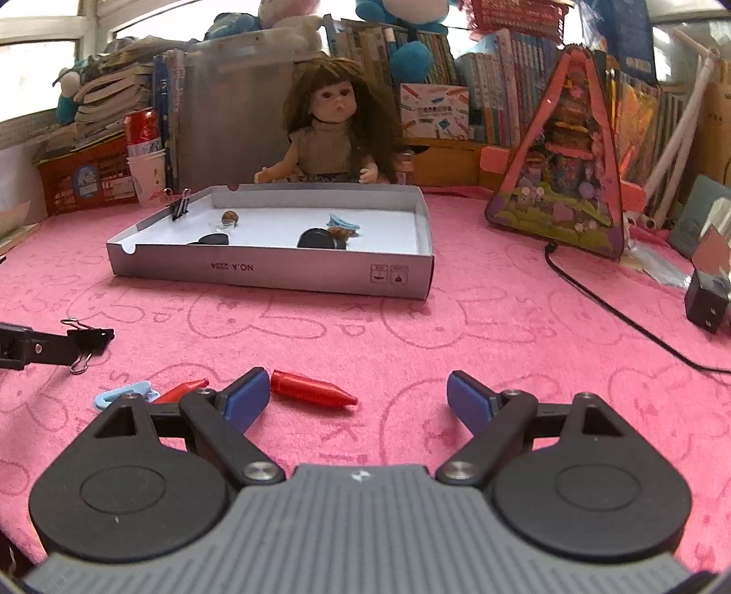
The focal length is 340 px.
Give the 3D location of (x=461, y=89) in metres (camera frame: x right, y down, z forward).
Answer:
(0.168, -0.342, 0.487)

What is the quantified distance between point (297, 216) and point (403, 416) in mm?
319

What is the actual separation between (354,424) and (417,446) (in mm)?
32

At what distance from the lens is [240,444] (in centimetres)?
6.5

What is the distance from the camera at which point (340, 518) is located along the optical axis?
4.5cm

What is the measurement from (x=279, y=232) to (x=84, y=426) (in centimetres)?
28.1

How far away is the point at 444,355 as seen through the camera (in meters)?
0.197

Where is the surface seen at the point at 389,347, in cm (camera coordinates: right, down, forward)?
(1.6, 3.4, 20.3)

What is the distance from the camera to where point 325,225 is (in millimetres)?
388

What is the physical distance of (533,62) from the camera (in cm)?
46.3

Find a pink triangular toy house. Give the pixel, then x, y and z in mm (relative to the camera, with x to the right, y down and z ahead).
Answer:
(567, 160), at (244, -157, 331)

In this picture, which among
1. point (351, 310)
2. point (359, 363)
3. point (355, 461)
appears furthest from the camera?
point (351, 310)

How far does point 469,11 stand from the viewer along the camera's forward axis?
46.7 cm

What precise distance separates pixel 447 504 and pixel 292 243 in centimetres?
31.8

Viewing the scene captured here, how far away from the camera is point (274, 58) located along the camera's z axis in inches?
19.25

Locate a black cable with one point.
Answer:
(594, 298)

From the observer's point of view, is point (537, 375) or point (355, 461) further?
point (537, 375)

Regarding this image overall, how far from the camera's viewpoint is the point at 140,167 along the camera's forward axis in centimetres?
48.5

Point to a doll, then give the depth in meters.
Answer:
(334,133), 0.463 meters

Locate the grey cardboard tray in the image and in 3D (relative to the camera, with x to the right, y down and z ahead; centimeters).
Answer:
(274, 271), at (-6.6, -1.6, 25.1)

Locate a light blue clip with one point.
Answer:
[124, 395]

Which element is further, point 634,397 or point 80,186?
point 80,186
